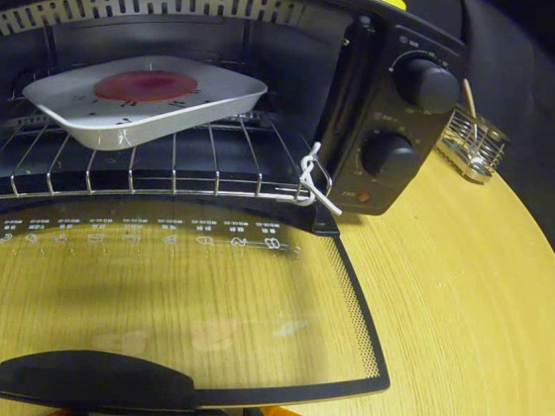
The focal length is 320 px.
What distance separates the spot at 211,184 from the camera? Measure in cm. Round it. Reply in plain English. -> I'd estimate 18 cm.
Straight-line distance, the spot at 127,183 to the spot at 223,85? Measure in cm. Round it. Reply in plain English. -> It's about 11 cm.
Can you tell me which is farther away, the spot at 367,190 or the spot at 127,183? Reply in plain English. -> The spot at 367,190 is further.
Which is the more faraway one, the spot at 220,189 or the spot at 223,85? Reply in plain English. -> The more distant is the spot at 223,85.
